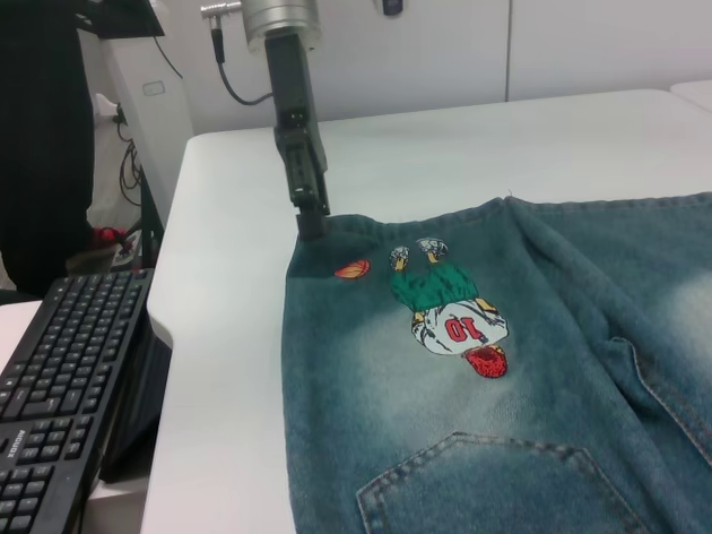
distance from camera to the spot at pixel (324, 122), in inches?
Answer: 33.2 in from the camera.
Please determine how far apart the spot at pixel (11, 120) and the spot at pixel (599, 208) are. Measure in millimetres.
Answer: Close to 1560 mm.
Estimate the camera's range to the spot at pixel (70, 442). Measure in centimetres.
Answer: About 71.5 cm.
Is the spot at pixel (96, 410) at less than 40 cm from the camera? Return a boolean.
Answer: false
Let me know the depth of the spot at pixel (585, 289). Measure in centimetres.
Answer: The depth is 45.2 cm.
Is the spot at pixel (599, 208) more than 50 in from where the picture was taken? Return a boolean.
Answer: false
